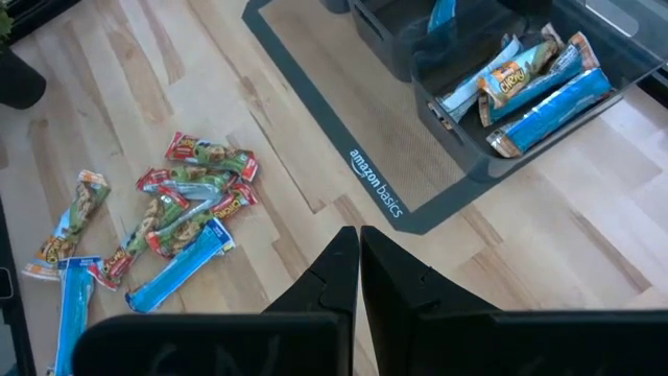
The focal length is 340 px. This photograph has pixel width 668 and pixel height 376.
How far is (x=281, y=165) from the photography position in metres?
0.41

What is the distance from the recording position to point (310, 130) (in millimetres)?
413

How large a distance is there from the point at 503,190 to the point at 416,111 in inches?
5.05

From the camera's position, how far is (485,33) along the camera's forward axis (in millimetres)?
362

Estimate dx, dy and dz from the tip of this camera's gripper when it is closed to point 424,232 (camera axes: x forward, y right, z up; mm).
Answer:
(239, 84, -30)

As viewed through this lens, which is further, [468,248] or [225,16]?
[225,16]

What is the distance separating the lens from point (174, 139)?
0.44 meters

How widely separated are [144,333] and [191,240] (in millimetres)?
376

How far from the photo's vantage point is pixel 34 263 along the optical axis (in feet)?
1.30

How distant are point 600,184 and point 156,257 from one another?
481 millimetres

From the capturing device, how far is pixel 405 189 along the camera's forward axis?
36.6 centimetres

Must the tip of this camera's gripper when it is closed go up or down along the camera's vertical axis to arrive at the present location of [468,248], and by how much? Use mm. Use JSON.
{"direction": "down", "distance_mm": 43}

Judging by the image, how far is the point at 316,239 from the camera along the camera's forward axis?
0.37m

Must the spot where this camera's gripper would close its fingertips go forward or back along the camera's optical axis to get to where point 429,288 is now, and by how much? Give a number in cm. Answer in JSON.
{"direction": "back", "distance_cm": 4.2}

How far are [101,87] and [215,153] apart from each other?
0.854 feet

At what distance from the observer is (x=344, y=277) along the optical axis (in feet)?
0.23

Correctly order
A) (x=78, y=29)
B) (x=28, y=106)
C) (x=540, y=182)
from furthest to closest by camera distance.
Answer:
1. (x=78, y=29)
2. (x=28, y=106)
3. (x=540, y=182)

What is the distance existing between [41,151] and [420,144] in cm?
53.1

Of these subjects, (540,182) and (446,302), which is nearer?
(446,302)

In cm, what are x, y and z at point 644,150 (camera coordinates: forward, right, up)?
(33.1, 30.8, 3.4)

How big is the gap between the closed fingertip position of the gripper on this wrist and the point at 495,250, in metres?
0.27

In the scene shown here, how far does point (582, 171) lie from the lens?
1.104ft

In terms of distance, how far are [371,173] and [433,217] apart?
0.269 feet

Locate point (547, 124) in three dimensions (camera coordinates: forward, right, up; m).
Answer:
(0.333, 0.213, 0.060)

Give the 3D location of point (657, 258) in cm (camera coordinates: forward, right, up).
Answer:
(30.0, 29.0, -6.5)

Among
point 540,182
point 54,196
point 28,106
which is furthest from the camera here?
point 28,106

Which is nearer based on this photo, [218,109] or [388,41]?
[388,41]
